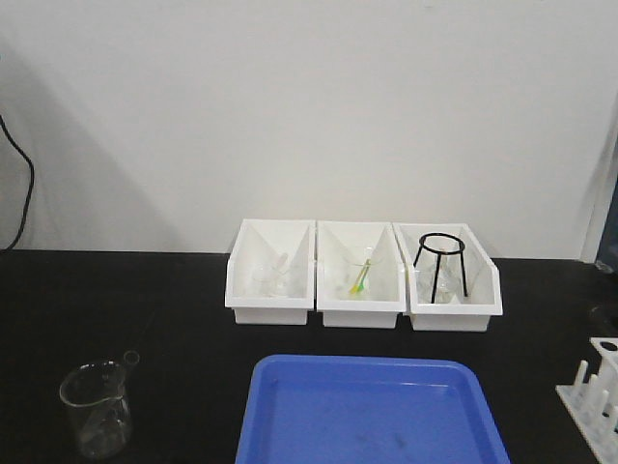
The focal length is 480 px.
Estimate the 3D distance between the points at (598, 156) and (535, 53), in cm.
26.3
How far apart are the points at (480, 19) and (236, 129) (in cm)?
52.3
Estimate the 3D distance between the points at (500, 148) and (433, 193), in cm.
16.7
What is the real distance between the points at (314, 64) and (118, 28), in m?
0.389
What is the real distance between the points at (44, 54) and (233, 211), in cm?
48.6
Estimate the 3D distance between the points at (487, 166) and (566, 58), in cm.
24.9
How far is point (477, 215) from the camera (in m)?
1.063
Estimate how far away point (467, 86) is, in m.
0.957
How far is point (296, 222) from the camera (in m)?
1.022
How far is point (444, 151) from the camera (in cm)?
100.2
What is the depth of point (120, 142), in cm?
102.5
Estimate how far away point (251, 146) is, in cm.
101.2
